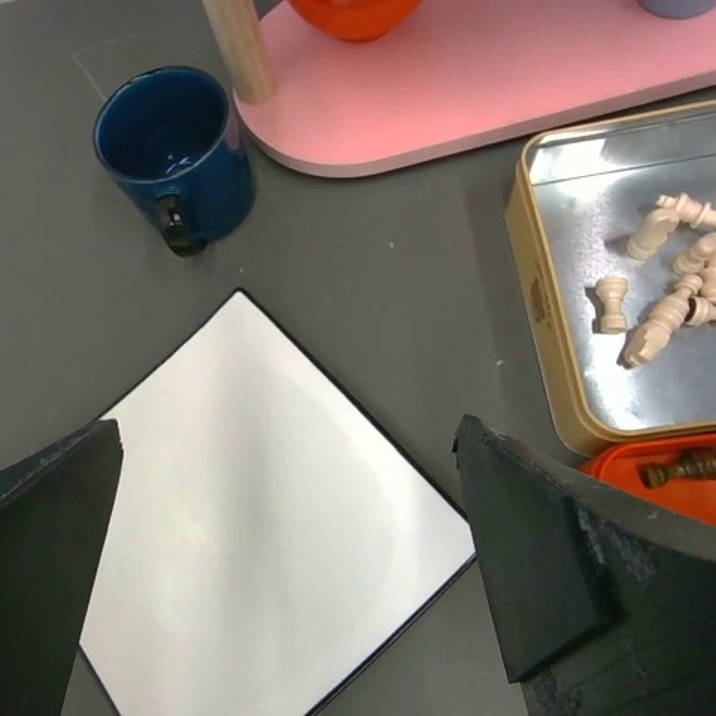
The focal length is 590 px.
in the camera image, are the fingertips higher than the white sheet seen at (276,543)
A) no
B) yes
B
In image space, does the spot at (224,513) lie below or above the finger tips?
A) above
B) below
B
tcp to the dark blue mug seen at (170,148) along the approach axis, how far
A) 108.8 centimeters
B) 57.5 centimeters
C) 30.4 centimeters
C
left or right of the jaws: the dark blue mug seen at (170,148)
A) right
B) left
B
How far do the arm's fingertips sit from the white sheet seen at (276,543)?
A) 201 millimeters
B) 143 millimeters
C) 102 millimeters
A
